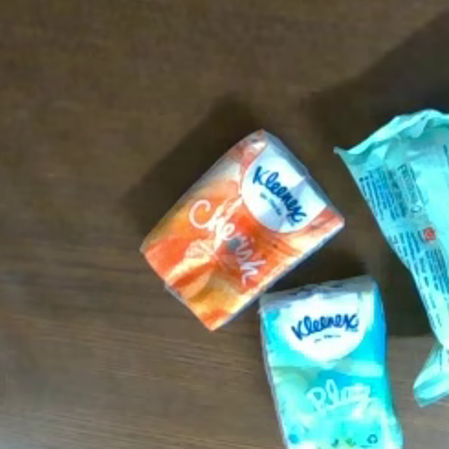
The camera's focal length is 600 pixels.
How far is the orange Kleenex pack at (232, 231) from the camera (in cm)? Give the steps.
Real span ≈ 7.7 cm
Edges: (167, 285), (306, 172)
Apparent span = √((306 − 167)² + (285 − 172)²) = 179 px
Distance from the camera = focal length × real span ÷ apparent span = 600 × 7.7 ÷ 179 = 25.8 cm
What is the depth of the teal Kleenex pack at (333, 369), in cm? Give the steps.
Real span ≈ 5.0 cm
Edges: (269, 380), (383, 362)
Apparent span = √((383 − 269)² + (380 − 362)²) = 115 px
Distance from the camera = focal length × real span ÷ apparent span = 600 × 5.0 ÷ 115 = 26.1 cm
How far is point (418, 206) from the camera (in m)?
0.218
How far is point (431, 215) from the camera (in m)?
0.217
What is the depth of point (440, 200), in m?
0.215
